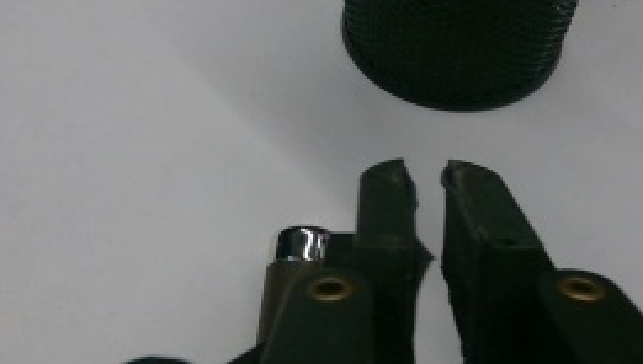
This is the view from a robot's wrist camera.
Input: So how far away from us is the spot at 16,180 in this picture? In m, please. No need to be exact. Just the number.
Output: 0.17
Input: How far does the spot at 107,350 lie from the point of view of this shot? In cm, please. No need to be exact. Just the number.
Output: 14
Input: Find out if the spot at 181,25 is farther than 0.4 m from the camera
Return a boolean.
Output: false
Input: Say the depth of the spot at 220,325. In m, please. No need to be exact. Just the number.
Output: 0.14
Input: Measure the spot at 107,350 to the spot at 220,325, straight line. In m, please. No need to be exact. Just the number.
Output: 0.03
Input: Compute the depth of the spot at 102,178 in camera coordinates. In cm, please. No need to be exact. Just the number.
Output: 17
